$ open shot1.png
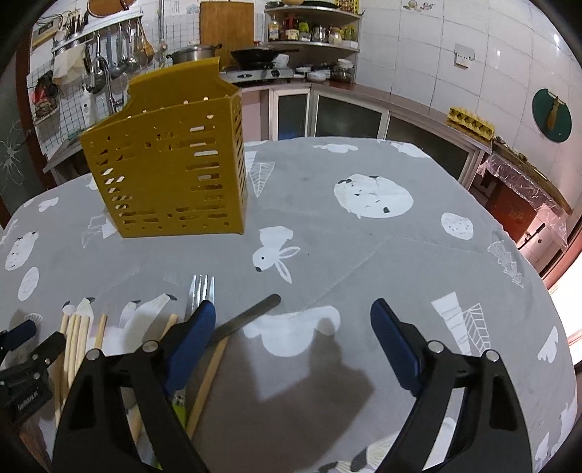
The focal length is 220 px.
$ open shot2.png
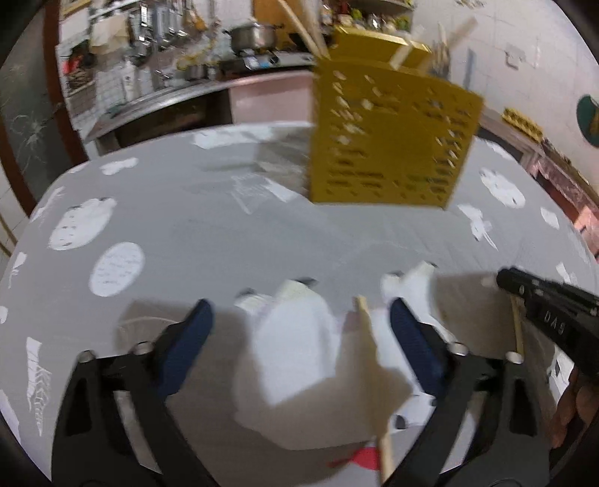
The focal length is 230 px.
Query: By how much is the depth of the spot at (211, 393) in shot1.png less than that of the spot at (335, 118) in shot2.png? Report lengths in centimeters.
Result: 4.1 cm
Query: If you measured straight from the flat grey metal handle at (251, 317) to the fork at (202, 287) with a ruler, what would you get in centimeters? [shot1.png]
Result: ~5.0 cm
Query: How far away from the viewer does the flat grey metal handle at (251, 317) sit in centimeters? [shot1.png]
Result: ~15.7 cm
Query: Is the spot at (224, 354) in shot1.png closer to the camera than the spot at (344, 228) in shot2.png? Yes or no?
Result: yes
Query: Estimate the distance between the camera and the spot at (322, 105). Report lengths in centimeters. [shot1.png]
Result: ~124.3 cm
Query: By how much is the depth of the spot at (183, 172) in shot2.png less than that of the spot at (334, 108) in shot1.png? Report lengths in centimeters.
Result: 95.3 cm
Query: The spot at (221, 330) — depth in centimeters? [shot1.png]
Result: ~14.7 cm
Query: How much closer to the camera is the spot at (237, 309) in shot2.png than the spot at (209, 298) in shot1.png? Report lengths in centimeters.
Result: 2.5 cm
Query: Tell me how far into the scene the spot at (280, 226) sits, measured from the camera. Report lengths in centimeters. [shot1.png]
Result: ~22.6 cm
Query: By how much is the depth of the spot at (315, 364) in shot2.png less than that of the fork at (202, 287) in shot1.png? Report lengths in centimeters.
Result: 5.4 cm
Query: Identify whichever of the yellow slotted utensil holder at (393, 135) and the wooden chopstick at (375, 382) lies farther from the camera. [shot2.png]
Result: the yellow slotted utensil holder
